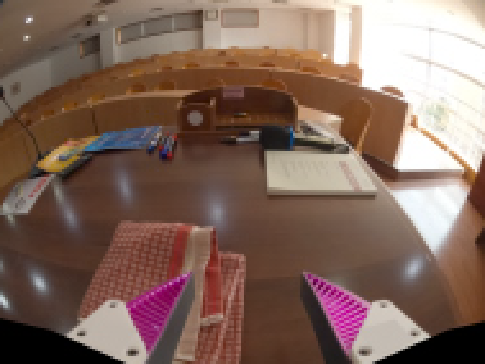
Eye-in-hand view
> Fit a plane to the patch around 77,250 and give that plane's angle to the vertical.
90 degrees
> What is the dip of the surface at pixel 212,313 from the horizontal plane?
3 degrees
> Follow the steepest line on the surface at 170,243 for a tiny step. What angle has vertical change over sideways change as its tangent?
29 degrees
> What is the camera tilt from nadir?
56 degrees
